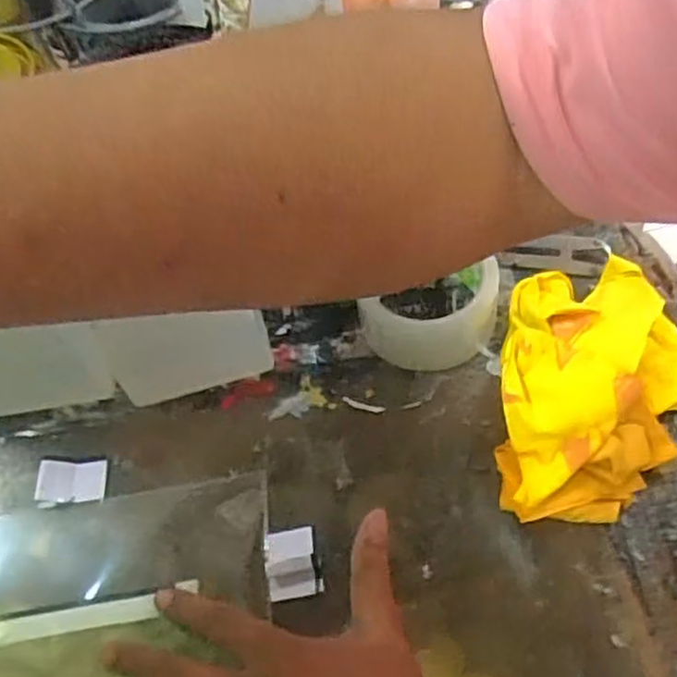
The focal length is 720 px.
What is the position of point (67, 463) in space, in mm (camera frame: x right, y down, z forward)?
(-162, 79, 494)

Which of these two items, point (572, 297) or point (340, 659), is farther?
point (572, 297)

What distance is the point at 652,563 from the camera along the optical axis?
401 millimetres

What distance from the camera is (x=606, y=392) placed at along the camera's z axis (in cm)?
41.3

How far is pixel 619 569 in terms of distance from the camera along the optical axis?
0.403 meters

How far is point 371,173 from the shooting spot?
8.13 inches

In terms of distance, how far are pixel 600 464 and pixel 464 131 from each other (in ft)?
0.882

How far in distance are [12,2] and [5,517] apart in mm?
322

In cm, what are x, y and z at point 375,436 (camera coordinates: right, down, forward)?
(2.9, 6.4, 47.4)

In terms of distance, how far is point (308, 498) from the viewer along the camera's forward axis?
457 millimetres

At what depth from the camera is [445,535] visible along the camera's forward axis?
43.3cm

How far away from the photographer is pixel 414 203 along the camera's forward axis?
21.8cm

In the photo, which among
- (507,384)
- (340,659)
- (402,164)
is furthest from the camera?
(507,384)

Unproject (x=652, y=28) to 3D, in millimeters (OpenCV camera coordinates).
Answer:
(97, -95, 208)

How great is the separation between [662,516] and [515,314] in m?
0.161

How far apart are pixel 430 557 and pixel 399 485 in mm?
47

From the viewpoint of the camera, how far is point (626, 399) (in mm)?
417

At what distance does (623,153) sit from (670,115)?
0.018 meters

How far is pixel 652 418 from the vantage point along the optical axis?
441 millimetres

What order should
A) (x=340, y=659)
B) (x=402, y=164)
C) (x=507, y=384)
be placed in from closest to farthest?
(x=402, y=164)
(x=340, y=659)
(x=507, y=384)

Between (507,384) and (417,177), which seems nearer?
(417,177)

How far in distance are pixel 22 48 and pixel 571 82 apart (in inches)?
15.40
